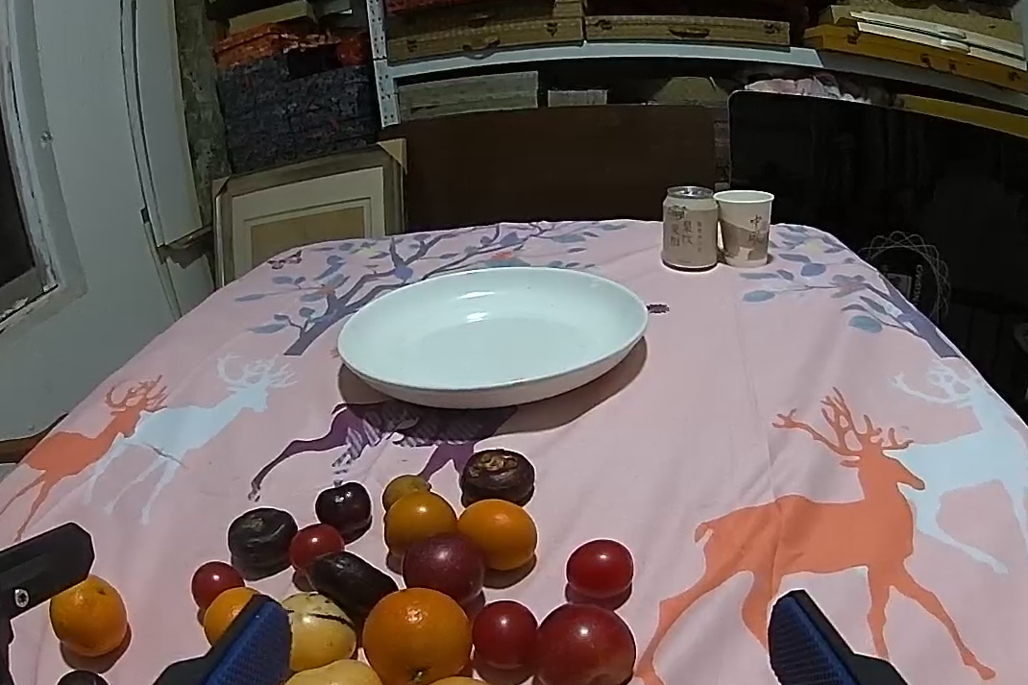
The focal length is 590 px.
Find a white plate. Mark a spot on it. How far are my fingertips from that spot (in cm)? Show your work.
Where the fingertips would meet: at (537, 595), depth ~ 12.9 cm
White plate: at (499, 334), depth ~ 52.1 cm
Ahead = object depth - fingertip depth = 52.1 - 12.9 = 39.2 cm
Right of the fingertips ~ -3.1 cm
Down from the fingertips ~ -12.3 cm
Distance = sqrt(ahead**2 + right**2 + down**2) = sqrt(39.2**2 + (-3.1)**2 + (-12.3)**2) = 41.2 cm
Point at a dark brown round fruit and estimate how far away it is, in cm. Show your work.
Location: (499, 473)
Edges: (460, 477), (534, 477)
Apparent size = 534 - 460 = 74 px
True size ~ 4.2 cm
Distance = focal length * true size / apparent size = 590 * 4.2 / 74 = 33.5 cm
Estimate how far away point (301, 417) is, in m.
0.44
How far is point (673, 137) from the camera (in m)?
1.35
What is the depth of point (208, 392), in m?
0.48
